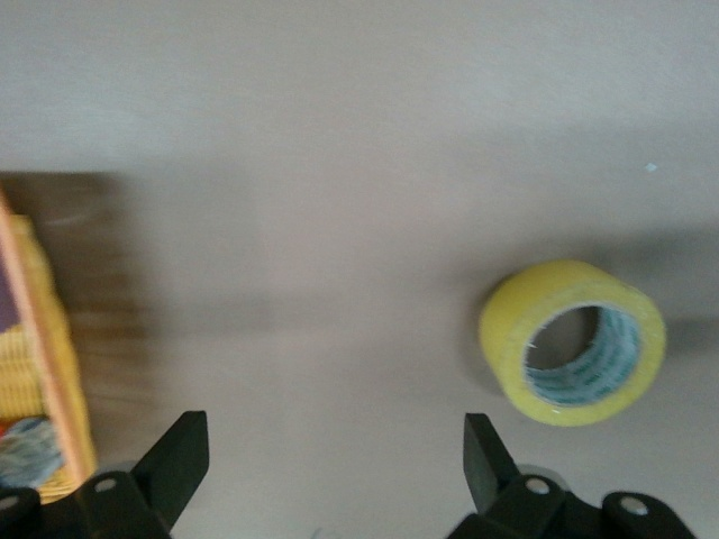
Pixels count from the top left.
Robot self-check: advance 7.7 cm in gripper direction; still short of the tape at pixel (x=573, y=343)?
Yes

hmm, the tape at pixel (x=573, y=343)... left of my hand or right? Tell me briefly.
Relative to my fingers, the tape at pixel (x=573, y=343) is on my right.

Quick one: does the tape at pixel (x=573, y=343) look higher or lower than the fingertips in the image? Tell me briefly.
The tape at pixel (x=573, y=343) is higher in the image.

